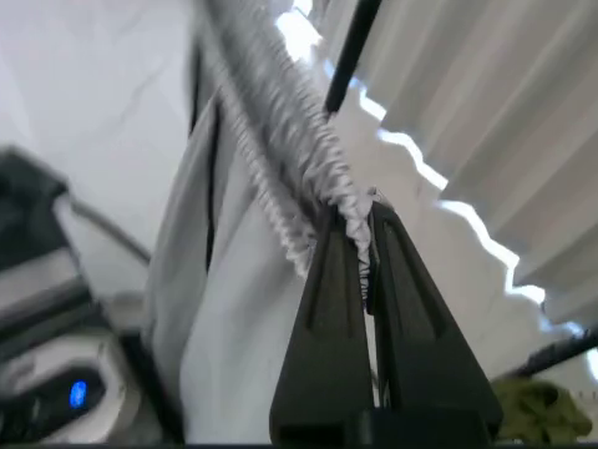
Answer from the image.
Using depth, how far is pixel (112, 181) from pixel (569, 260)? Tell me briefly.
My estimate is 1.50 m.
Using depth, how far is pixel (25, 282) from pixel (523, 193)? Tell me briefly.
My estimate is 1.43 m.
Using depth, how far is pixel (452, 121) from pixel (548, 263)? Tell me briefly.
My estimate is 0.63 m.
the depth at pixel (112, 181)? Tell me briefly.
I'd estimate 1.30 m.
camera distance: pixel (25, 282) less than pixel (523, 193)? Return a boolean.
true
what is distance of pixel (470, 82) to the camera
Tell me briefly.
It's roughly 1.43 m from the lens.
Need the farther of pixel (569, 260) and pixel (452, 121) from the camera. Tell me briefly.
Probably pixel (452, 121).
